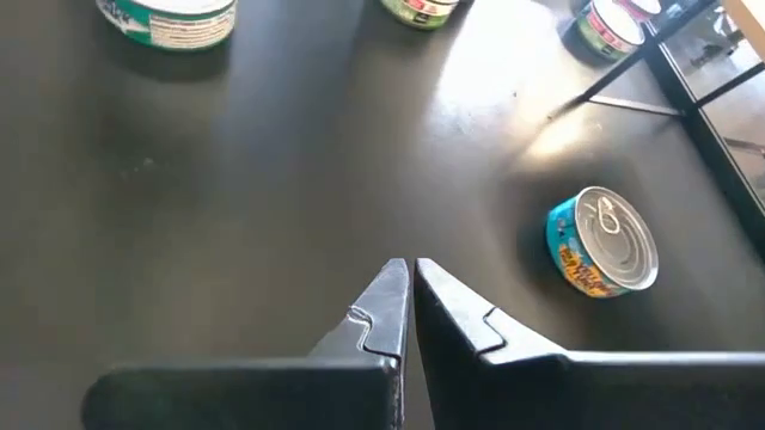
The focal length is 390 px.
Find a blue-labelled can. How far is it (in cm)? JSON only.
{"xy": [601, 245], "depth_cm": 29.5}
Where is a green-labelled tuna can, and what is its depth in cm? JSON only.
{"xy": [610, 29], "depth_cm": 47.8}
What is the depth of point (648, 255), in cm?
30.8
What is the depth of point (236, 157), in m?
0.236
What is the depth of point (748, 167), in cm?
48.8
